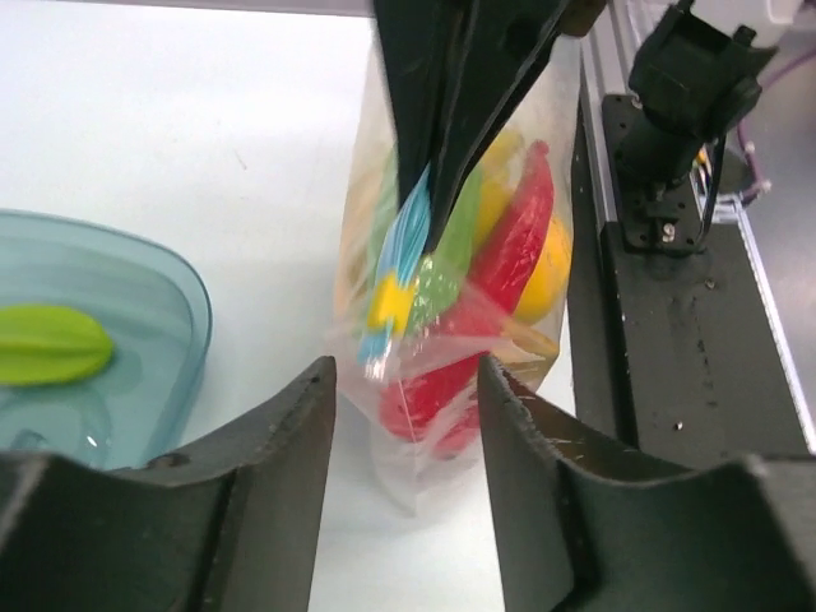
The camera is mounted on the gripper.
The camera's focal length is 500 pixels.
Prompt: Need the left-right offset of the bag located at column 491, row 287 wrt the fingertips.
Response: 3.6 cm right

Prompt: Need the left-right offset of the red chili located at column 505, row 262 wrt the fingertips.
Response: 4.2 cm right

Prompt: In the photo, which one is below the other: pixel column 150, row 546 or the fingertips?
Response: pixel column 150, row 546

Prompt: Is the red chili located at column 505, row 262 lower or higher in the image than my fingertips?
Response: higher

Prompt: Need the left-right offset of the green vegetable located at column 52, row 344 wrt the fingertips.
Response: 24.4 cm left

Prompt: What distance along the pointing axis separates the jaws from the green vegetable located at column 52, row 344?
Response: 11.6 cm

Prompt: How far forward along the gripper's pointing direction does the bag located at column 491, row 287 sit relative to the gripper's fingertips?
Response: 6.1 cm

